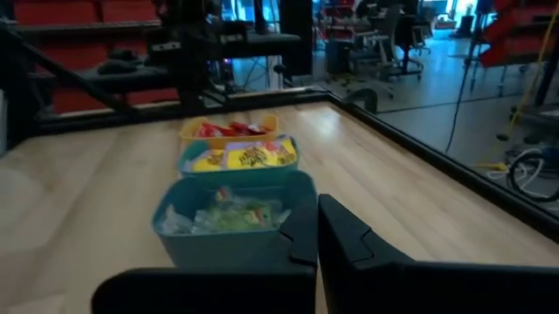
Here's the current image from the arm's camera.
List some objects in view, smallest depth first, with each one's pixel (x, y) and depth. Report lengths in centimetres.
- clear plastic candy wrapper: [229, 213]; 28.9 cm
- teal plastic bin: [297, 193]; 32.2 cm
- teal plastic bin: [266, 176]; 33.4 cm
- yellow candy bag: [210, 160]; 38.4 cm
- yellow candy bag: [281, 152]; 39.0 cm
- yellow plastic bin: [188, 133]; 47.6 cm
- red storage bin: [77, 56]; 220.8 cm
- red storage bin: [65, 100]; 227.2 cm
- red storage bin: [514, 18]; 326.4 cm
- black office chair: [381, 50]; 354.0 cm
- red storage bin: [500, 53]; 356.1 cm

